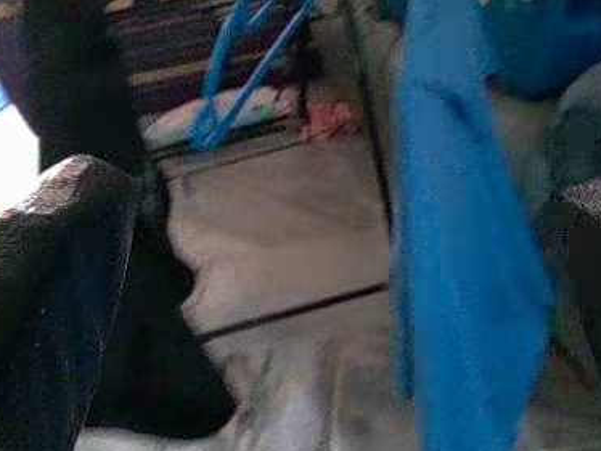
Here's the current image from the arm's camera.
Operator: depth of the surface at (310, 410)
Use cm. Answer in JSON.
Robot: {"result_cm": 109.6}
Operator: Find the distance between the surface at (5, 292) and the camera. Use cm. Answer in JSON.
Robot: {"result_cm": 6.5}
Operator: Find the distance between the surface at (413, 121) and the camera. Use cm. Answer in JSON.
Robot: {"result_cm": 57.2}
